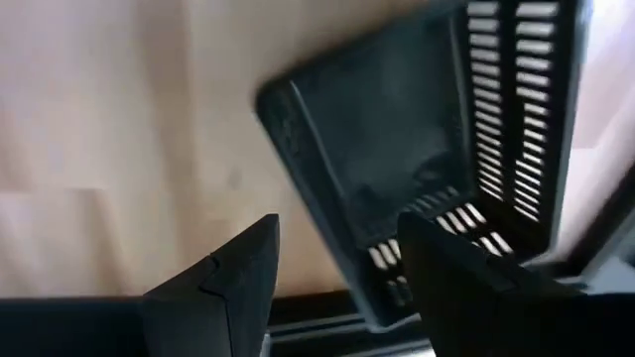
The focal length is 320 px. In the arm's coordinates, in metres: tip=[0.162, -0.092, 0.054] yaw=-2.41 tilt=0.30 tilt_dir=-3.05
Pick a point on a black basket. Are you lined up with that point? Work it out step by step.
Black basket: at (417, 149)
Where the gripper would land: (302, 143)
Error right in the picture ~ 0.068 m
Error up in the picture ~ -0.011 m
Picture right, in the arm's axes = (cos(yaw), sin(yaw)) = (cos(-2.41), sin(-2.41)) = (-0.744, -0.668)
Picture up, in the arm's axes = (-sin(yaw), cos(yaw)) = (0.668, -0.744)
Move = error right * picture right + error up * picture up = 0.068 * (-0.744, -0.668) + (-0.011) * (0.668, -0.744) = (-0.058, -0.037) m
Target = tip + move = (0.162, -0.092) + (-0.058, -0.037) = (0.104, -0.129) m
Length of the move = sqrt((-0.058)**2 + (-0.037)**2) = 0.069 m
Lined up (within 0.02 m)? 0.069 >= 0.02, so no
